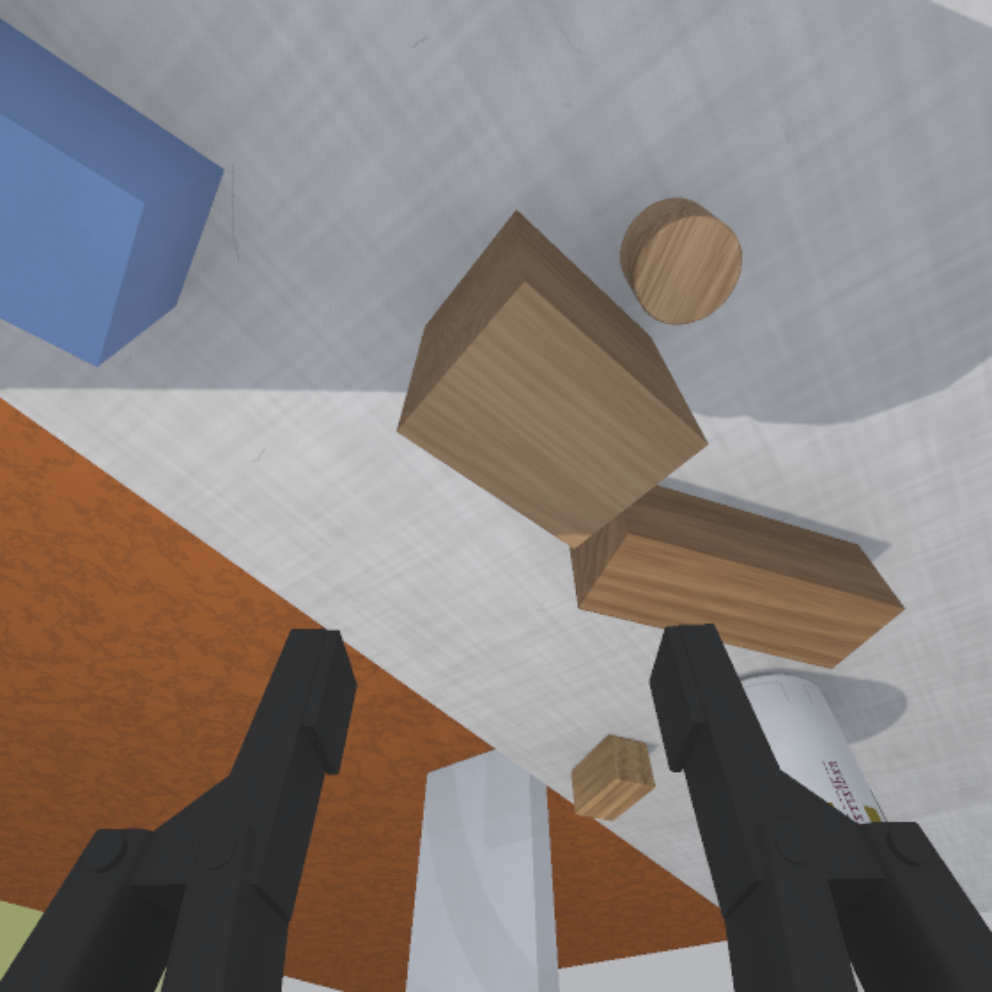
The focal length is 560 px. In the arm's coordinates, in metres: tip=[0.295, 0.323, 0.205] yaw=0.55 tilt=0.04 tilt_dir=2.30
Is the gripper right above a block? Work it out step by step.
Block: at (546, 390)
Where the gripper would land: (500, 387)
Offset right in the image ≈ 0.010 m
Offset up in the image ≈ 0.032 m
Image right, in the arm's axes = (cos(yaw), sin(yaw)) = (cos(0.55), sin(0.55)) = (0.853, 0.523)
Image up, in the arm's axes = (-sin(yaw), cos(yaw)) = (-0.523, 0.853)
Move = offset right × image right + offset up × image up = 0.010 × (0.853, 0.523) + 0.032 × (-0.523, 0.853) = (-0.008, 0.033) m
Goal = tip + move = (0.295, 0.323) + (-0.008, 0.033) = (0.287, 0.356) m
Distance to move = √((-0.008)² + 0.033²) = 0.034 m
Lined up (within 0.02 m)? 0.034 ≥ 0.02, so no
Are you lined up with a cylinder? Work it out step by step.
Cylinder: at (681, 261)
Where the gripper would land: (500, 387)
Offset right in the image ≈ 0.048 m
Offset up in the image ≈ 0.048 m
Image right, in the arm's axes = (cos(yaw), sin(yaw)) = (cos(0.55), sin(0.55)) = (0.853, 0.523)
Image up, in the arm's axes = (-sin(yaw), cos(yaw)) = (-0.523, 0.853)
Move = offset right × image right + offset up × image up = 0.048 × (0.853, 0.523) + 0.048 × (-0.523, 0.853) = (0.016, 0.066) m
Goal = tip + move = (0.295, 0.323) + (0.016, 0.066) = (0.311, 0.389) m
Distance to move = √(0.016² + 0.066²) = 0.068 m
Lined up (within 0.02 m)? 0.068 ≥ 0.02, so no
